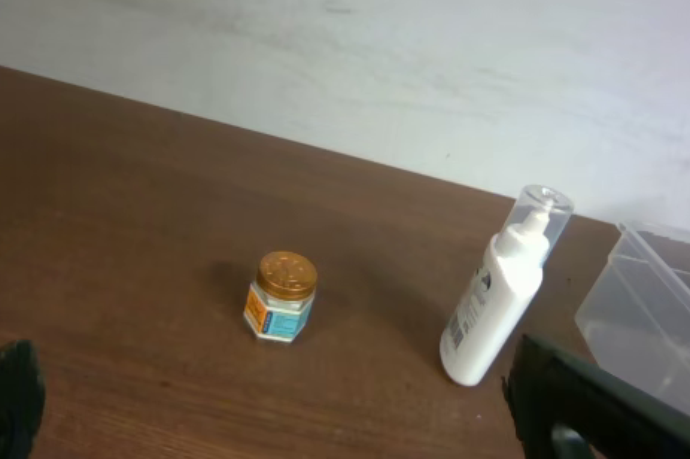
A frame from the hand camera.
Is the container located at (668, 310) found to the left or right of the small gold-lidded jar in this wrist-cam image?

right

Pick the container located at (668, 310) as your reference: is the white bottle to the left or to the right in the frame?

left

